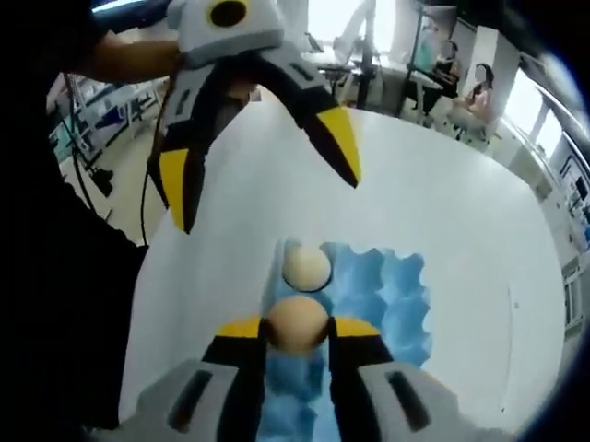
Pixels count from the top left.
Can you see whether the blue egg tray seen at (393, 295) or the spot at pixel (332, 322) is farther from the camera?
My answer is the blue egg tray seen at (393, 295).
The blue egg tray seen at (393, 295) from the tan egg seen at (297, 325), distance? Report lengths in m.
0.097 meters
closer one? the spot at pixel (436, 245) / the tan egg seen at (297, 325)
That would be the tan egg seen at (297, 325).
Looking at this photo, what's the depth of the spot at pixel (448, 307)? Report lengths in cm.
Approximately 16.6 centimeters.
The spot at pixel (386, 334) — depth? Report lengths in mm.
Approximately 131 millimeters.
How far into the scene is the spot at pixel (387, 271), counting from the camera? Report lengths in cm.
It's about 16.8 centimeters away.
